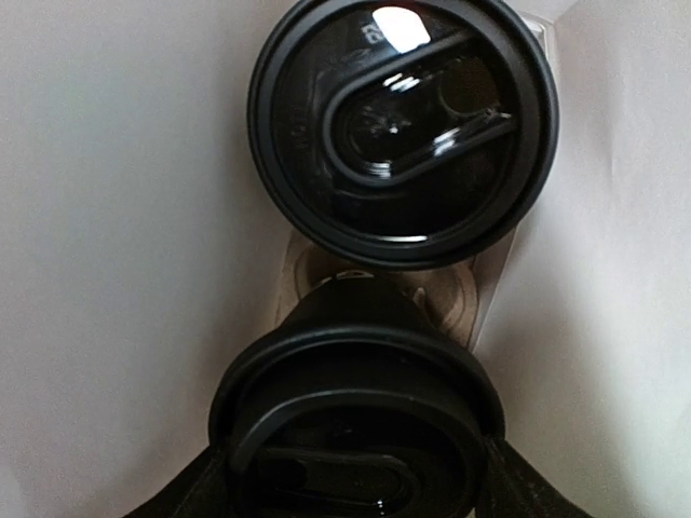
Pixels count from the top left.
Camera distance of pixel (439,395)? I need it in mm.
Answer:
78
how about pixel (411,329), is it farther than 100mm from the camera
(Y/N)
Answer:
N.
what depth is pixel (450,440) at
I need it in mm.
Answer:
77
